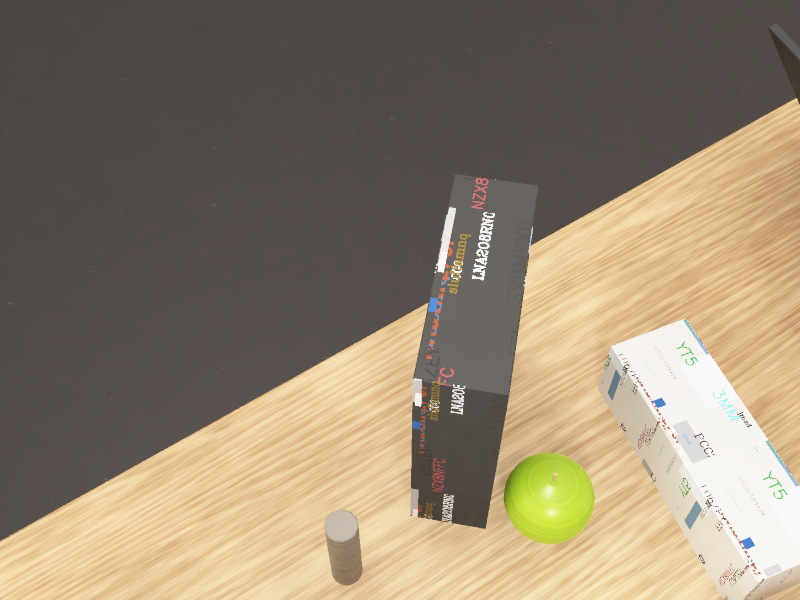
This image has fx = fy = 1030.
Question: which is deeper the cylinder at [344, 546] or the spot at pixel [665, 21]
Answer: I'd go with the spot at pixel [665, 21].

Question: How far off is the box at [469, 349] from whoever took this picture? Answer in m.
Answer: The depth is 0.62 meters.

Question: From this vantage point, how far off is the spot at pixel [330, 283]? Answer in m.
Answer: Estimated at 1.76 meters.

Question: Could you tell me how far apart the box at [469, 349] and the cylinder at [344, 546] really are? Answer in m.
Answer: It's about 0.17 meters.

